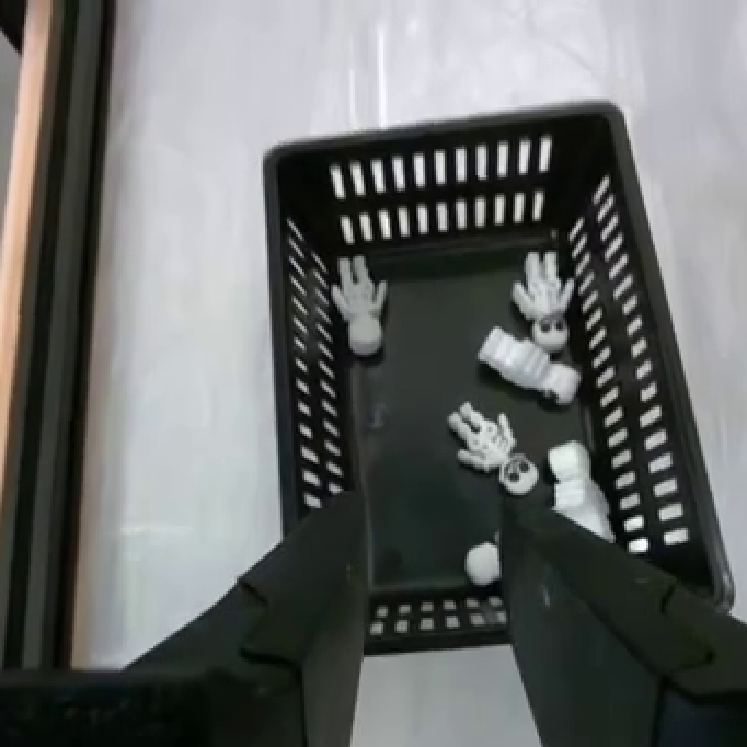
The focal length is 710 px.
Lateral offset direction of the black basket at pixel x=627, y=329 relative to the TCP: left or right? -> right
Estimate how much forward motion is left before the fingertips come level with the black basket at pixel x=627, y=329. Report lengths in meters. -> 0.112
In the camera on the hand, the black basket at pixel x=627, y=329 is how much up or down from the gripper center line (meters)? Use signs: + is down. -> -0.003
